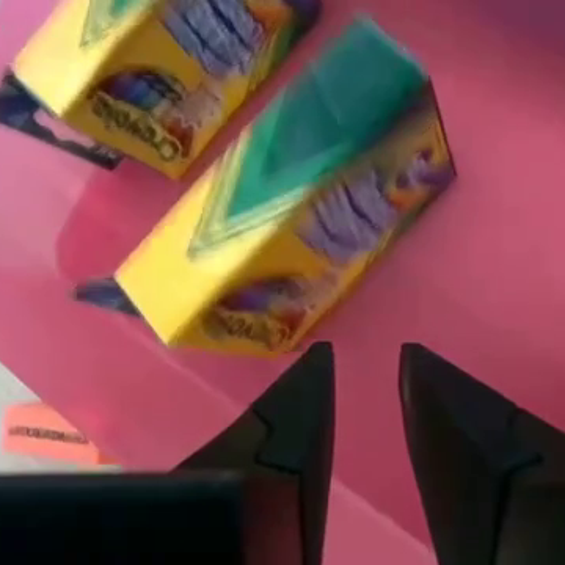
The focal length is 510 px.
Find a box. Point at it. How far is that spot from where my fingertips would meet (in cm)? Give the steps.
Where the fingertips would meet: at (375, 367), depth ≈ 10.9 cm
Box: at (267, 242), depth ≈ 13.7 cm
Forward = object depth - fingertip depth = 13.7 - 10.9 = 2.8 cm
Right of the fingertips ≈ -2.6 cm
Down from the fingertips ≈ -2.9 cm
Straight-line distance = √(forward² + right² + down²) = √(2.8² + (-2.6)² + (-2.9)²) = 4.8 cm
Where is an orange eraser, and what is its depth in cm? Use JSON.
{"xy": [40, 433], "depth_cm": 22.5}
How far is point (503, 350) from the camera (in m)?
0.182
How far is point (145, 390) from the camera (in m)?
0.220
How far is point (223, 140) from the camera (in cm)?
22.1
